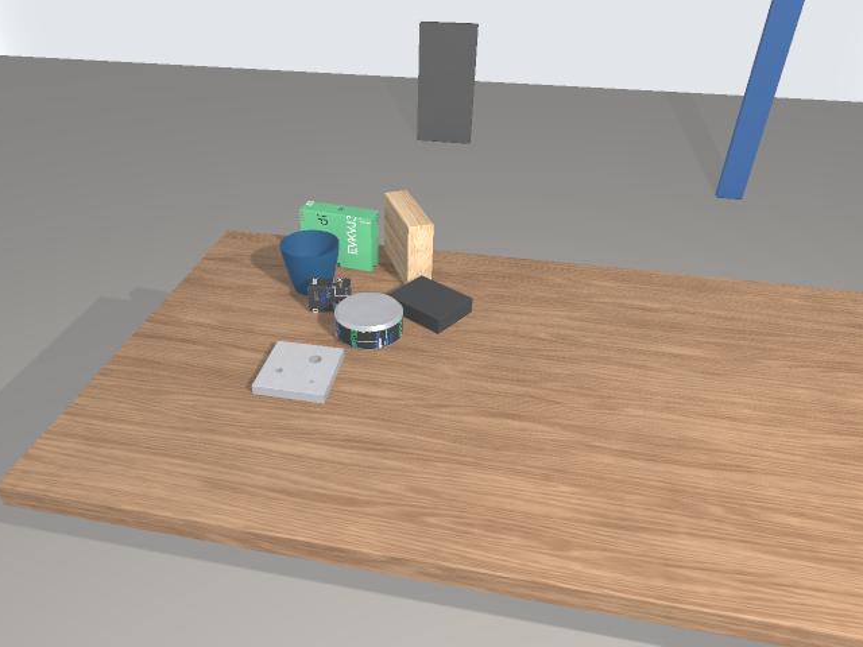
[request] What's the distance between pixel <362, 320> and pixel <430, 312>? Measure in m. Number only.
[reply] 0.09
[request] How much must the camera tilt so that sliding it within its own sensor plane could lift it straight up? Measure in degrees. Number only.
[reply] 34
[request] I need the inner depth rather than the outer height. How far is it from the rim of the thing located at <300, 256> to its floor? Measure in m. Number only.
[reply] 0.06
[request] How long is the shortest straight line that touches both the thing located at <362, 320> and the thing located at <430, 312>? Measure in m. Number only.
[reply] 0.01
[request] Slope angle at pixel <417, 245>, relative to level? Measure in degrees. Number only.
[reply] 90
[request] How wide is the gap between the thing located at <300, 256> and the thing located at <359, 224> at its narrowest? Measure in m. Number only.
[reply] 0.02
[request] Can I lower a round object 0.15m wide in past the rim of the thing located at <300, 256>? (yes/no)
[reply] No.
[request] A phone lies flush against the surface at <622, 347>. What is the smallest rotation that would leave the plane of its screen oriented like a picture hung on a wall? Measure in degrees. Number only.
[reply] 90
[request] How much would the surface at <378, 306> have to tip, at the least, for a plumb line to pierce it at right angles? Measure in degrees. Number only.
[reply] 0
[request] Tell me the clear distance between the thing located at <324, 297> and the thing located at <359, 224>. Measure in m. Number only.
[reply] 0.09
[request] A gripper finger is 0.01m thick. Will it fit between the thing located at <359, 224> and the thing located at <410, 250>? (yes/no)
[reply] Yes.
